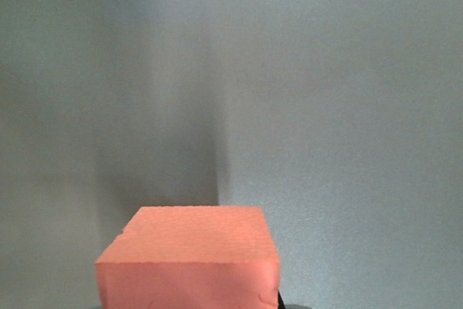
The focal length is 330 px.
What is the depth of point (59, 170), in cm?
21.9
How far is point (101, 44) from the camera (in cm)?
21.4
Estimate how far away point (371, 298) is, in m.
0.24
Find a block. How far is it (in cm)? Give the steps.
Pixel: (189, 274)
Endpoints: (98, 286), (278, 286)
Size in the image = 278 − 98 = 180 px
Physical size ≈ 6.1 cm
Distance from the camera = focal length × physical size / size in the image = 330 × 6.1 / 180 = 11.2 cm
